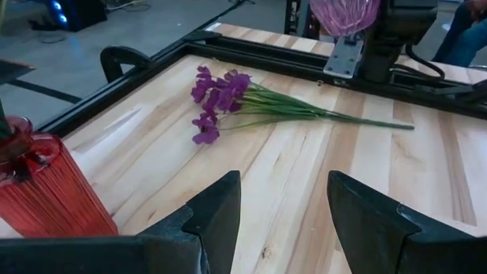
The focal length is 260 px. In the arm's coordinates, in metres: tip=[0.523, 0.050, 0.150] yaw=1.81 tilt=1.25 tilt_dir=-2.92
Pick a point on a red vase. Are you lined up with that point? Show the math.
Red vase: pixel (51, 205)
Spot straight below the gripper: below the picture
Offset right in the picture ≈ -0.149 m
Offset up in the picture ≈ 0.035 m
Picture right, in the arm's axes = (cos(yaw), sin(yaw)) = (cos(1.81), sin(1.81)) = (-0.237, 0.972)
Picture up, in the arm's axes = (-sin(yaw), cos(yaw)) = (-0.972, -0.237)
Move = offset right · picture right + offset up · picture up = -0.149 · (-0.237, 0.972) + 0.035 · (-0.972, -0.237) = (0.001, -0.153) m
Target = tip + move = (0.523, 0.050) + (0.001, -0.153) = (0.524, -0.103) m
Length of the move = √(0.001² + (-0.153)²) = 0.153 m
Lined up (within 0.02 m)? 0.153 ≥ 0.02, so no
